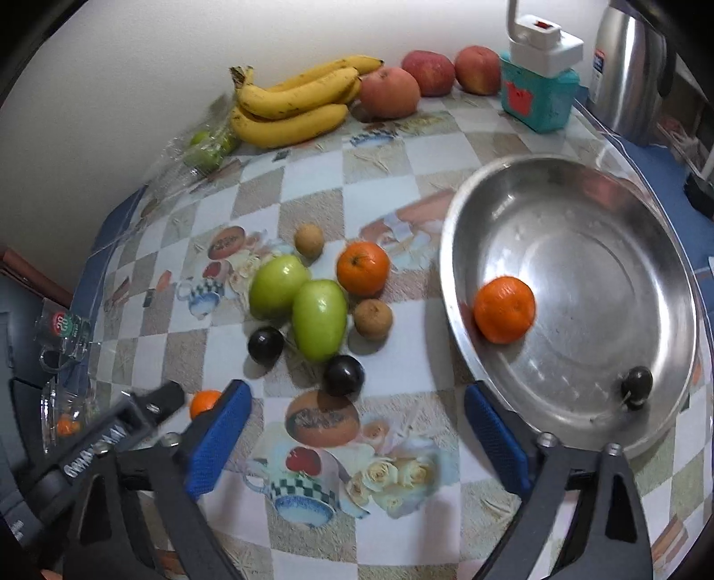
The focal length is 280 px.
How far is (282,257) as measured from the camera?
0.620 feet

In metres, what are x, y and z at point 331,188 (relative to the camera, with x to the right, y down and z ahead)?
(-0.023, -0.113, 0.244)

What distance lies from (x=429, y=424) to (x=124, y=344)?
364 millimetres

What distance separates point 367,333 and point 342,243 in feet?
0.284

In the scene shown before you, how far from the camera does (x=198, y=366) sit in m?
0.214

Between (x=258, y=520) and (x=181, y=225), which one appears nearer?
(x=258, y=520)

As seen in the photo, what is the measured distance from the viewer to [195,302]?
24.4 centimetres

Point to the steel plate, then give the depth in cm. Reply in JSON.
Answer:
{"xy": [580, 215], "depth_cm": 16.9}

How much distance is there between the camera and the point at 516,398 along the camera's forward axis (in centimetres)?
13.3

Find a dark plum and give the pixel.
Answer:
[637, 384]

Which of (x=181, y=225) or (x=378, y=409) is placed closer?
(x=378, y=409)

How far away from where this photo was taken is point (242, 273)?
0.782 ft

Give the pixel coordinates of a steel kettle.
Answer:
[629,68]

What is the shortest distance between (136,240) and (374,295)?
16.28 inches

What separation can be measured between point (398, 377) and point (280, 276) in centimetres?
10.3

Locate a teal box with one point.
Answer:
[537,96]

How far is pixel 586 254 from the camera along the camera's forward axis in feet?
0.522

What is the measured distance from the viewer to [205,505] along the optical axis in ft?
0.530

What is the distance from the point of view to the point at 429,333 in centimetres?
17.5

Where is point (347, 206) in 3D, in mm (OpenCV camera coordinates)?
(-7, -89, 231)

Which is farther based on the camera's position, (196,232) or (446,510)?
(196,232)
